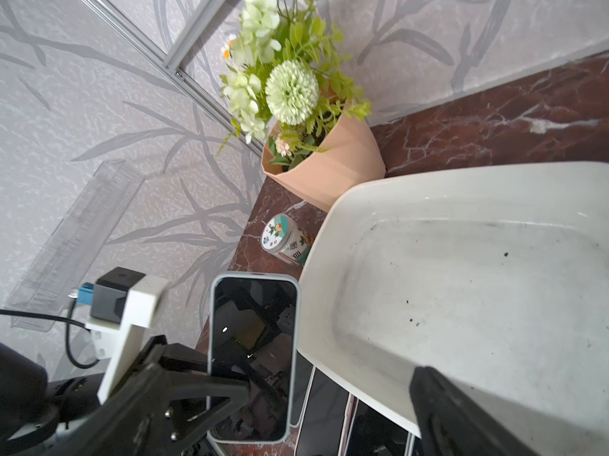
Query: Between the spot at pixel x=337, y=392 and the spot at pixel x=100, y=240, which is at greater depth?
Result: The spot at pixel x=100, y=240.
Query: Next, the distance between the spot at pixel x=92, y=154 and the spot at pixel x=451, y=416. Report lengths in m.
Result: 0.783 meters.
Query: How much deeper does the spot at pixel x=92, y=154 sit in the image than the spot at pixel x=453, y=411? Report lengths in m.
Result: 0.511 meters.
